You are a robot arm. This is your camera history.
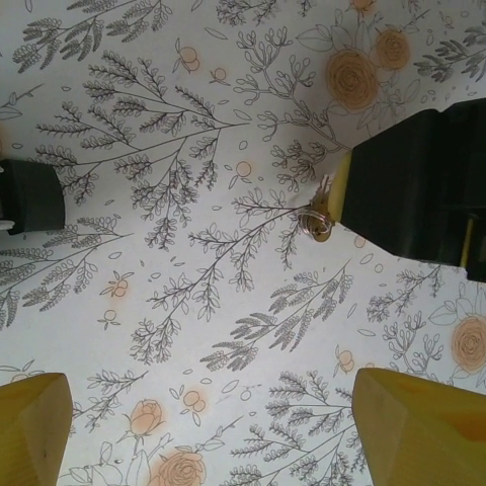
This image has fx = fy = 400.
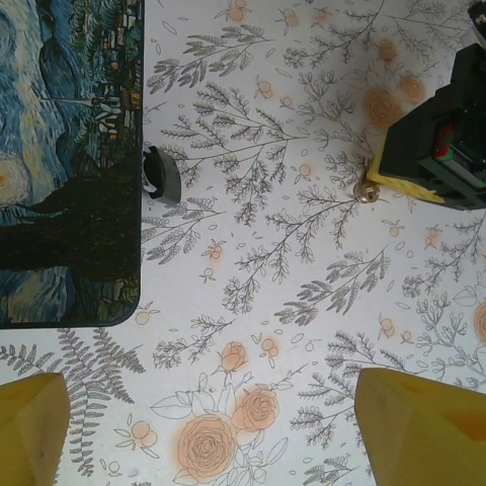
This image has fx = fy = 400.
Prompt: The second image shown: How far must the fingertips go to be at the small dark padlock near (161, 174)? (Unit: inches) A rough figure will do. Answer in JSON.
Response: {"result_in": 6}

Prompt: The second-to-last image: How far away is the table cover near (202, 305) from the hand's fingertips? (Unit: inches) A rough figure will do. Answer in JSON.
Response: {"result_in": 5}

